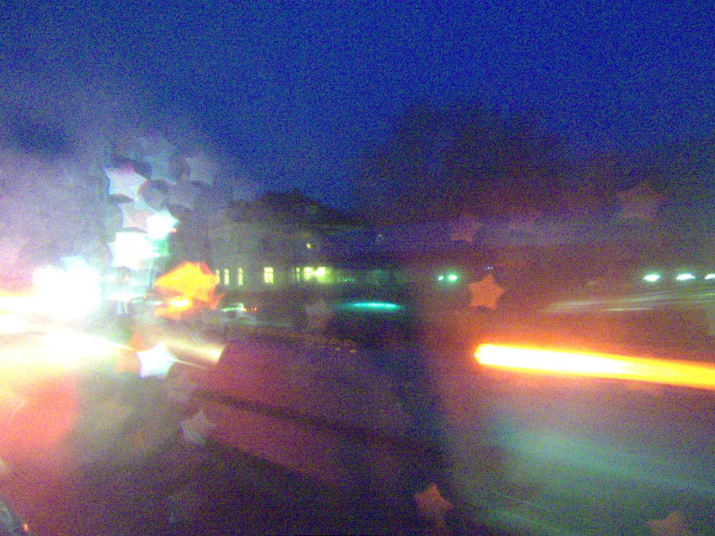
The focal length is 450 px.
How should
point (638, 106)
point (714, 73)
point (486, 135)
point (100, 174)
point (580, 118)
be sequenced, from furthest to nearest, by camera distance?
1. point (100, 174)
2. point (486, 135)
3. point (580, 118)
4. point (638, 106)
5. point (714, 73)

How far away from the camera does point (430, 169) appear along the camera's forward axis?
7.67 ft

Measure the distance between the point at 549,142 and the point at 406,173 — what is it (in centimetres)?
76

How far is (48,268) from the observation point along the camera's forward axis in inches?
350

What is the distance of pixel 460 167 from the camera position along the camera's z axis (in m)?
2.29

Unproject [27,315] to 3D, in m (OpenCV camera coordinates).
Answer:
(-6.64, 0.93, 8.65)

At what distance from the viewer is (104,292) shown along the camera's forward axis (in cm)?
2983

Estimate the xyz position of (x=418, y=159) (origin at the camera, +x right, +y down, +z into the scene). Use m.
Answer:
(0.31, -0.54, 2.30)

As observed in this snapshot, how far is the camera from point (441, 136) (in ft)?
6.97

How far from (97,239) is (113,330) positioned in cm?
2076

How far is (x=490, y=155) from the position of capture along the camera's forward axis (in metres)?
2.13

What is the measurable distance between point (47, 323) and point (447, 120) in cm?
982

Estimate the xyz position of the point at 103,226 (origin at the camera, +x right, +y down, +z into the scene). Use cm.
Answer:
(-1757, -282, 3004)

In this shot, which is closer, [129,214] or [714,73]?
[714,73]

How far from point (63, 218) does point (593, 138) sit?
10.1 metres

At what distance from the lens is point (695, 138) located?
1685 millimetres

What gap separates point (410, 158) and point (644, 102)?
0.98m

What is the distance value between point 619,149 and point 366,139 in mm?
1119

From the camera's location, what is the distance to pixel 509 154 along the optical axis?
80.9 inches

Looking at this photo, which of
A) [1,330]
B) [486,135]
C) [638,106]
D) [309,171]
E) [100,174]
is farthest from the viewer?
[100,174]

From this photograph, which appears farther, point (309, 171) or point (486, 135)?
point (309, 171)

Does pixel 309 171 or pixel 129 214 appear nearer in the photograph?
pixel 309 171

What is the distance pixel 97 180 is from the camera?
2980 cm
